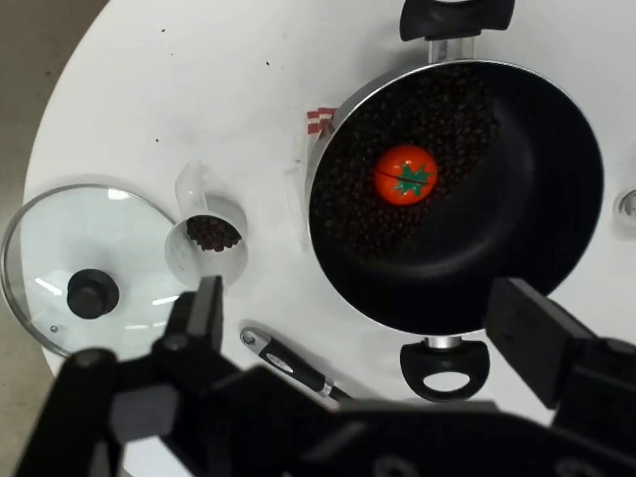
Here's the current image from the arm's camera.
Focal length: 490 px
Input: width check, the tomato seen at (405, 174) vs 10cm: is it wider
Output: No
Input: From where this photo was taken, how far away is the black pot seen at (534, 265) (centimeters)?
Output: 44.3cm
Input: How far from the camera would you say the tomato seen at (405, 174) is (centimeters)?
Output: 49.5cm
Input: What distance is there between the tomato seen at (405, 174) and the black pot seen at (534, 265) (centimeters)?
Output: 14.6cm
